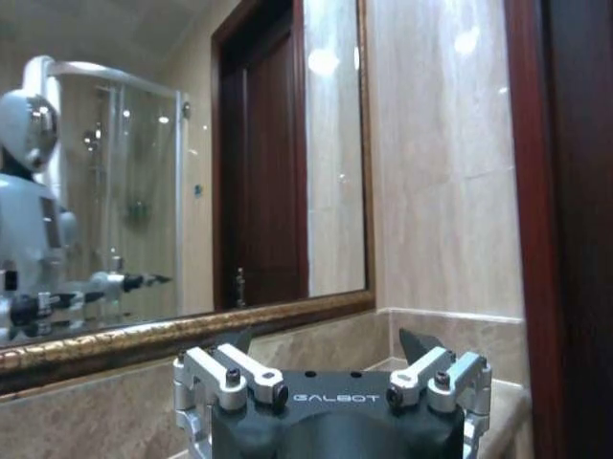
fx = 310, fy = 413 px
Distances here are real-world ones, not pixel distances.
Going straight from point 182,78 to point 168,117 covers 23.8 centimeters.
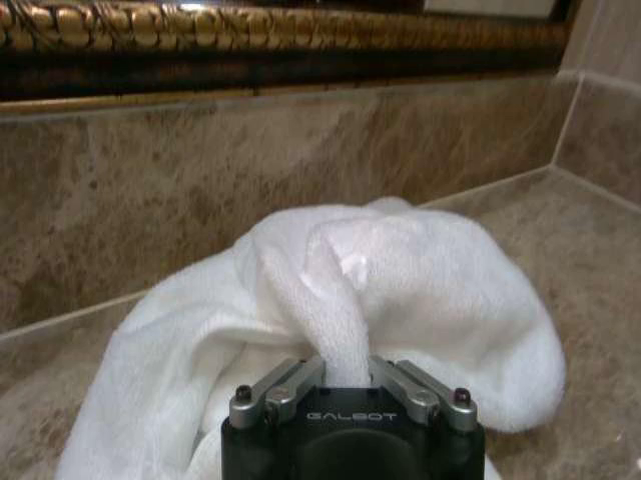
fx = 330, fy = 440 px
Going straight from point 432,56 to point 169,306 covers 31.4 centimeters.
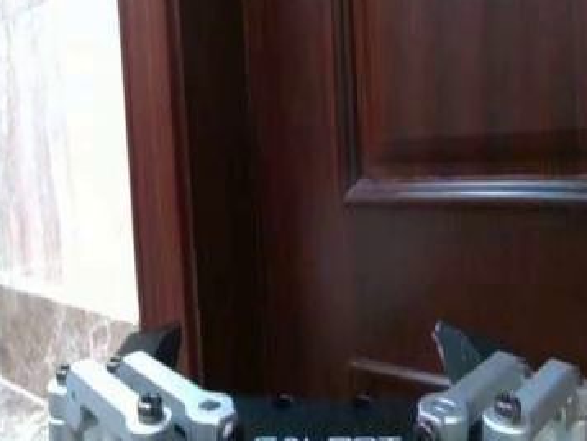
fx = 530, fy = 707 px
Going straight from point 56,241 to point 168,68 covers 30.6 centimeters.
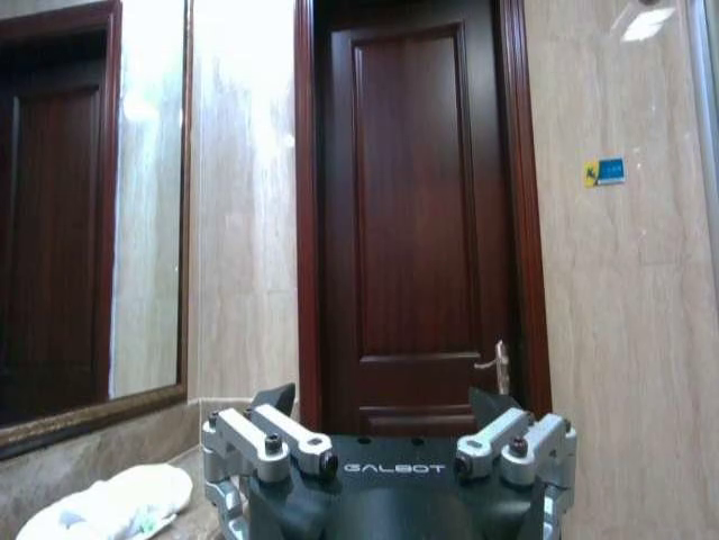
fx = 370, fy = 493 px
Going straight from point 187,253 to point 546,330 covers 123.3 centimeters.
